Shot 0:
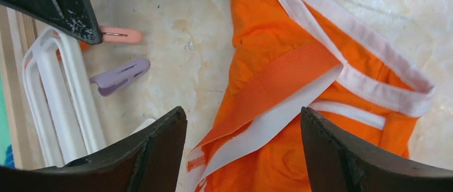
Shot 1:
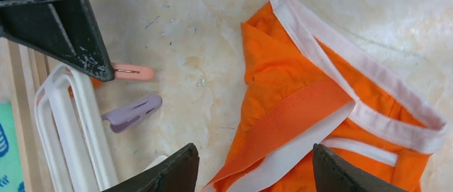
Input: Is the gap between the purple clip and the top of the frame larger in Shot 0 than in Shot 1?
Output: no
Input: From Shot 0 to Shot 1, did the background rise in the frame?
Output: no
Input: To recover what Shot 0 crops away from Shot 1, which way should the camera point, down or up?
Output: up
